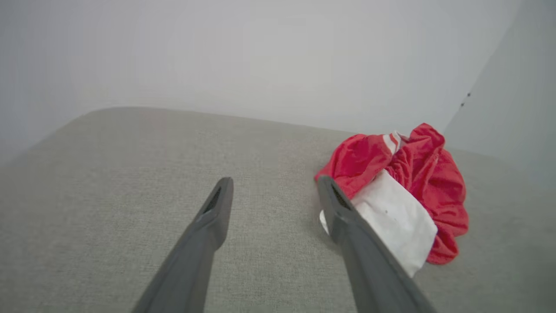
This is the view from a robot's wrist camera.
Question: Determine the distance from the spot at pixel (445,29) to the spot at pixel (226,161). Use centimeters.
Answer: About 70.5 centimeters, straight-line.

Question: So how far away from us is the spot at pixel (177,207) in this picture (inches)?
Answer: It's about 9.4 inches away.

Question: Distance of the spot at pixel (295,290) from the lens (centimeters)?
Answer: About 19.0 centimeters from the camera.

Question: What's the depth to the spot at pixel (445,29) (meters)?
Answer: Estimated at 0.583 meters.

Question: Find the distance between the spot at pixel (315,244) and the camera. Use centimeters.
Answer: Maybe 22.5 centimeters.

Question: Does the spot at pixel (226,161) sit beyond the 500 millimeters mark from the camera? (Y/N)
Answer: N

